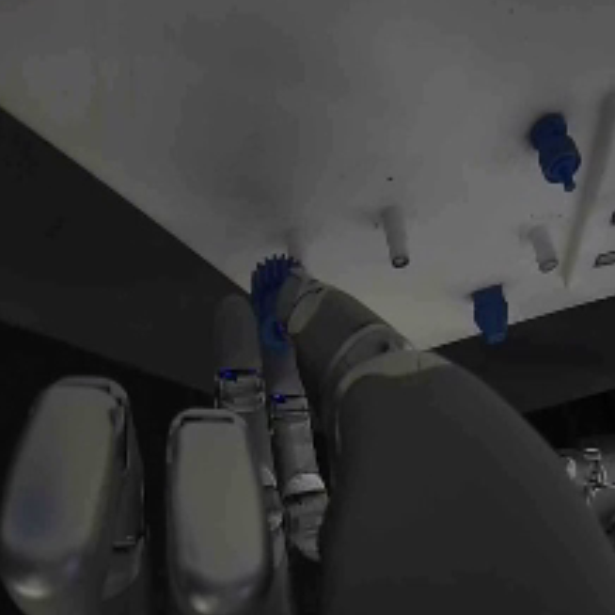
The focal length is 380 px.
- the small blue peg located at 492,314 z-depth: 196 mm
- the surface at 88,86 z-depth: 91 mm
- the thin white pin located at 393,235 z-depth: 146 mm
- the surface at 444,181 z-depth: 137 mm
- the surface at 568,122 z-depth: 111 mm
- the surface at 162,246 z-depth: 150 mm
